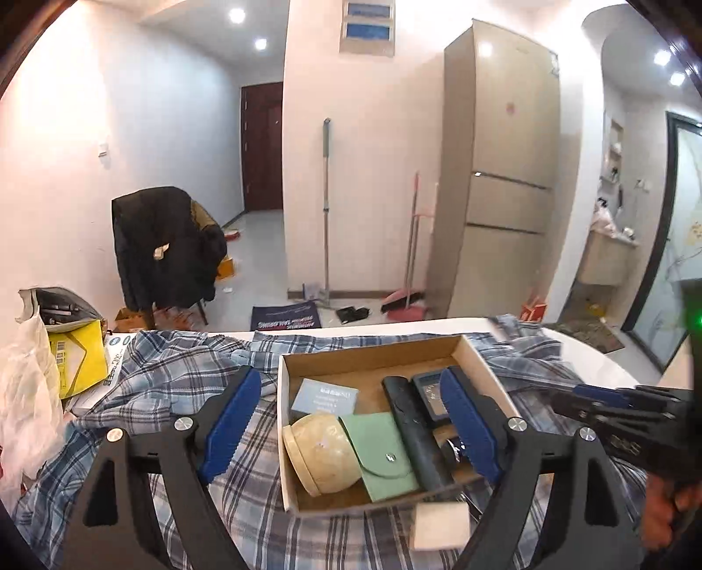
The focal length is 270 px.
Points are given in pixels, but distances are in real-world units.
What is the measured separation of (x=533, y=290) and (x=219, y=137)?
381.8 centimetres

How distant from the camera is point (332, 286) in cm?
183.5

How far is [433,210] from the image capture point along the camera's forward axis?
1.572m

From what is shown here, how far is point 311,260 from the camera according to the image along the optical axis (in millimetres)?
1739

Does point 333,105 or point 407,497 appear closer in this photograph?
point 407,497

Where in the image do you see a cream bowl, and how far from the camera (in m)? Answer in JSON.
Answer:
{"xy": [320, 454], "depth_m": 0.172}

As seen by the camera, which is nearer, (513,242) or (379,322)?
(513,242)

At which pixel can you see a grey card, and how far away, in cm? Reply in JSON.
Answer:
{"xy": [325, 397], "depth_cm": 27.7}

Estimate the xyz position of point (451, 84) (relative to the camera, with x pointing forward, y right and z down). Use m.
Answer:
(1.065, 0.551, -1.160)

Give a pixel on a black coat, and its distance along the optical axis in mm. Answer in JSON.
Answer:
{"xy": [162, 250], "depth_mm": 1093}

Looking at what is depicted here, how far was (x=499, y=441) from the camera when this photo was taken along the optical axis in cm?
6.3

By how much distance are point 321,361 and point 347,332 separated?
11.2 cm

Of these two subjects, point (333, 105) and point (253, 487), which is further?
point (333, 105)

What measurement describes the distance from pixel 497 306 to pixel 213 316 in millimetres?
1796

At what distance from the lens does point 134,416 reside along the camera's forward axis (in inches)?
7.62

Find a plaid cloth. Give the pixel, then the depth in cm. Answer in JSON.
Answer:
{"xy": [184, 395], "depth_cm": 26.0}

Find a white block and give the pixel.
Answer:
(441, 522)

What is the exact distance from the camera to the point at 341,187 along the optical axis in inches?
59.29

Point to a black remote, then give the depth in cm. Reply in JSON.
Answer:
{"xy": [410, 432], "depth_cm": 24.5}

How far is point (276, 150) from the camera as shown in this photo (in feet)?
11.679

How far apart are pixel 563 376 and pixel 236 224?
396.2cm

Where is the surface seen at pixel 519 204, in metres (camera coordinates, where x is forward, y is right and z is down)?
(1.082, 0.825, -0.447)

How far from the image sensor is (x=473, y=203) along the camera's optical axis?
1.102 metres
